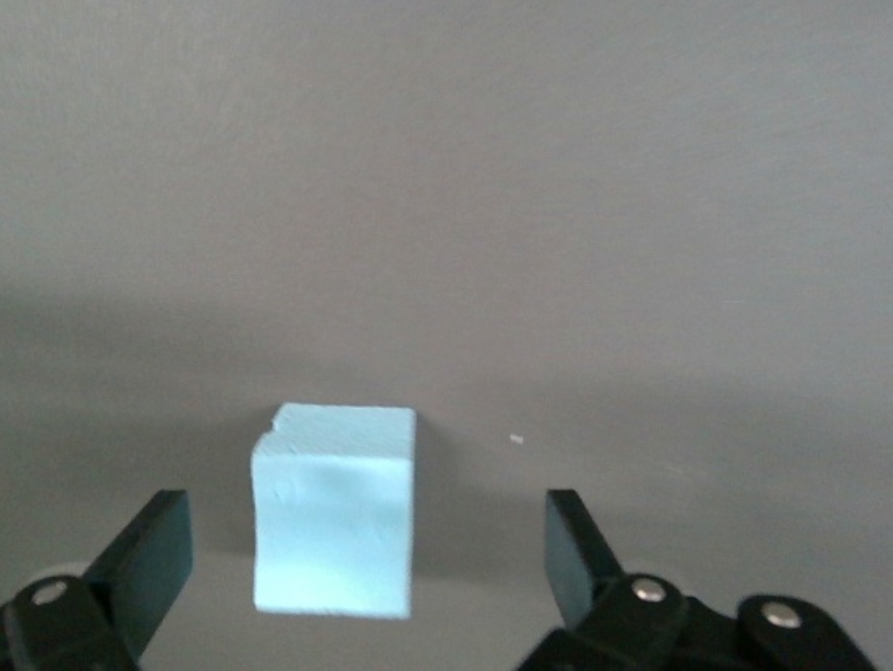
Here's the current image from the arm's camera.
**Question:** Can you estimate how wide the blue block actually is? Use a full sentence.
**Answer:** Measured across, the blue block comes to 0.057 meters.

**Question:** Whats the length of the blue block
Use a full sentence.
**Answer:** The true length of the blue block, not its pixel size, is 0.082 meters.

